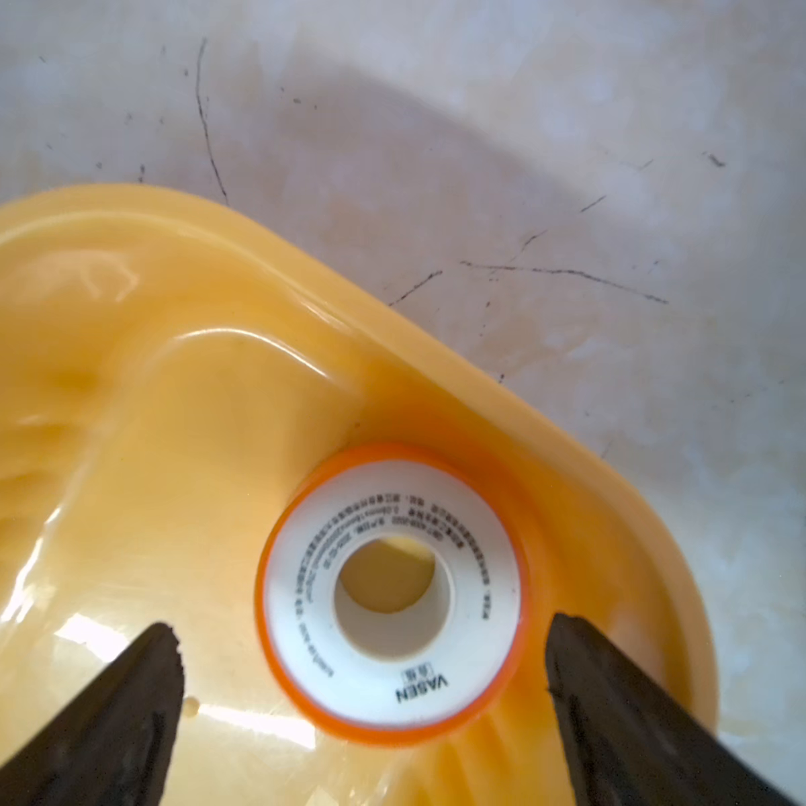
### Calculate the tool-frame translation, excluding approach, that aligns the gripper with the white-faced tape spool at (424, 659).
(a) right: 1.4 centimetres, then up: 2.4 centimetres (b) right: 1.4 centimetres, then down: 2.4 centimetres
b

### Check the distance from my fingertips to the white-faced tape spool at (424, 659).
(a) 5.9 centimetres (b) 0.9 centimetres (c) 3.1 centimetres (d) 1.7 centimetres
c

